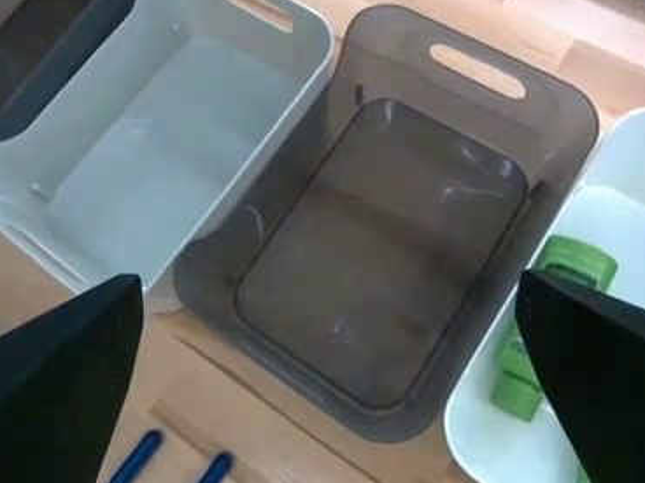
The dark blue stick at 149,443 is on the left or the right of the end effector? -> Should be left.
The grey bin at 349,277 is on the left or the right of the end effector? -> Should be right.
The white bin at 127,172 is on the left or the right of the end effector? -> Should be left.
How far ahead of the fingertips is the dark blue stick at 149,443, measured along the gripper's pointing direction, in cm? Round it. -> Around 16 centimeters forward.
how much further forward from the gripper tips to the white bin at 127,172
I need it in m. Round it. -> Approximately 0.27 meters.
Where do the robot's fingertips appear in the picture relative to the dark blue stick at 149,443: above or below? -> The robot's fingertips appear above the dark blue stick at 149,443 in the picture.
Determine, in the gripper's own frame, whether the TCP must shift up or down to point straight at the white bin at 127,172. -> It's down.
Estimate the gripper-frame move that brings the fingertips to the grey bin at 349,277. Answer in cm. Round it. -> Move 2 centimeters right, 10 centimeters down and 21 centimeters forward.
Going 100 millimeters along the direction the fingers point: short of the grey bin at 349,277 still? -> yes
